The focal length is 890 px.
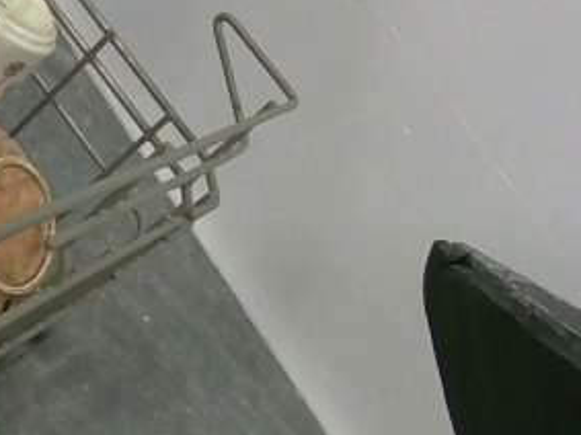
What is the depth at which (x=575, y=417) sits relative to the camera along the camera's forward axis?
0.327 ft

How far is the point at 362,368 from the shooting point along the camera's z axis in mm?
761

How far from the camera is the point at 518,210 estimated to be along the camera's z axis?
69.8 centimetres

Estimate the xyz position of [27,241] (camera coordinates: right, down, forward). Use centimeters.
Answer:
(-12.7, 1.1, 41.7)

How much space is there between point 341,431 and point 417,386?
0.075 metres

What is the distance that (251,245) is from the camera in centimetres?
78.3

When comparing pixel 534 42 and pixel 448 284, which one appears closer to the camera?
pixel 448 284

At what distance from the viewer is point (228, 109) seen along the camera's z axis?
772 millimetres

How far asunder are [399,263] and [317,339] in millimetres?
100

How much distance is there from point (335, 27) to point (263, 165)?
132 mm

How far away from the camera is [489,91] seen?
2.275 feet

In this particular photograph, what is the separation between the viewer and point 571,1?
2.176 feet

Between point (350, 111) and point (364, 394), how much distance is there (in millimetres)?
236

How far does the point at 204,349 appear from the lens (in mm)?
684

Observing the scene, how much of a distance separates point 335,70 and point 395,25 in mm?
60

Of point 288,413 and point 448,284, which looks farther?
point 288,413

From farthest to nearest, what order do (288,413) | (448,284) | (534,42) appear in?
(288,413) → (534,42) → (448,284)

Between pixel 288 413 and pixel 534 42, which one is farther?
pixel 288 413

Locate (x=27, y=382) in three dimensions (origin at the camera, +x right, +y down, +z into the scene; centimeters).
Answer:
(-16.0, 10.0, 52.8)

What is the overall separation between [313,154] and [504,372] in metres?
0.635

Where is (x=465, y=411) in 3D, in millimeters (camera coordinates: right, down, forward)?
(25, 28, 136)

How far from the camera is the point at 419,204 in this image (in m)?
0.725

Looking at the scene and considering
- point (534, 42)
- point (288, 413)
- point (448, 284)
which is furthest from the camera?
point (288, 413)
